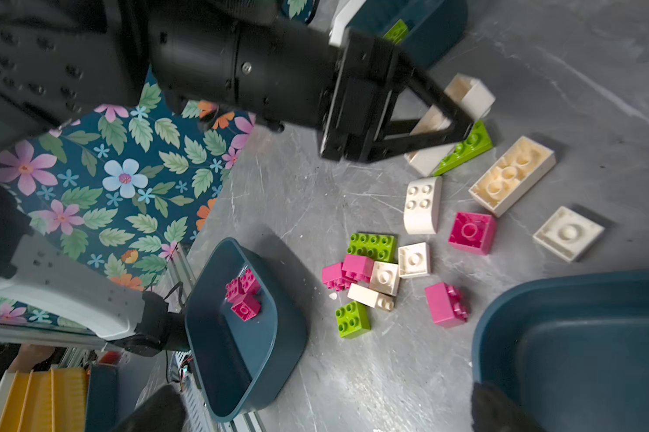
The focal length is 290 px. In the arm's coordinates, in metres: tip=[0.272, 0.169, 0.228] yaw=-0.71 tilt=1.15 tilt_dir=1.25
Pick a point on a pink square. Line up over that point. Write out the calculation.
Pink square: at (448, 312)
Going straight down, the gripper lands at: (494, 407)
Offset right in the picture ≈ -0.009 m
Offset up in the picture ≈ 0.067 m
Picture right, in the arm's axes = (cos(yaw), sin(yaw)) = (cos(-0.71), sin(-0.71)) = (0.758, -0.652)
Picture up, in the arm's axes = (-sin(yaw), cos(yaw)) = (0.652, 0.758)
Move = offset right × picture right + offset up × picture up = -0.009 × (0.758, -0.652) + 0.067 × (0.652, 0.758) = (0.037, 0.057) m
Goal = tip + move = (0.272, 0.169) + (0.037, 0.057) = (0.309, 0.226) m
Distance to move = √(0.037² + 0.057²) = 0.068 m
Lined up before moving (within 0.02 m)? 0.068 ≥ 0.02, so no
